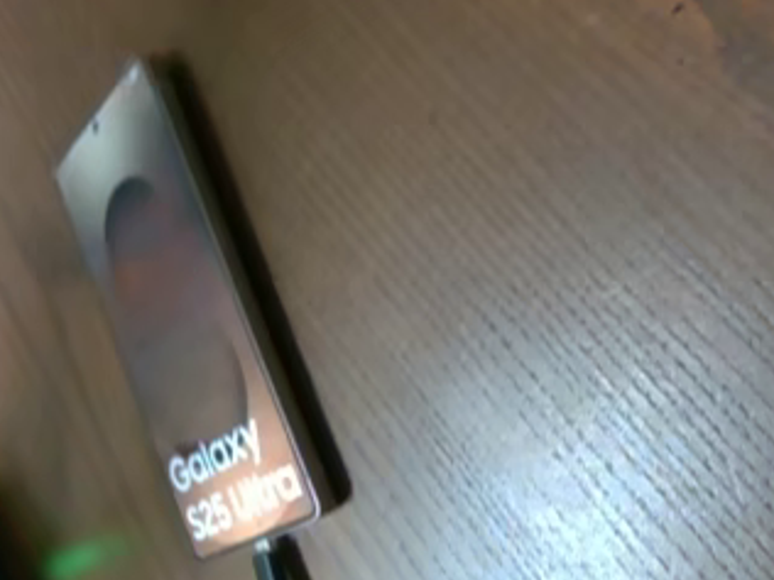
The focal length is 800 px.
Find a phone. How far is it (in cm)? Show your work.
Location: (214, 395)
Endpoints: (102, 106), (267, 536)
Size in pixels = √((267 - 102)² + (536 - 106)²) = 461 px
Physical size ≈ 15.6 cm
Distance = focal length · physical size / size in pixels = 800 · 15.6 / 461 = 27.1 cm
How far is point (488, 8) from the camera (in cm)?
18.7
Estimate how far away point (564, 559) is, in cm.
20.2
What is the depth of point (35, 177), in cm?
31.8
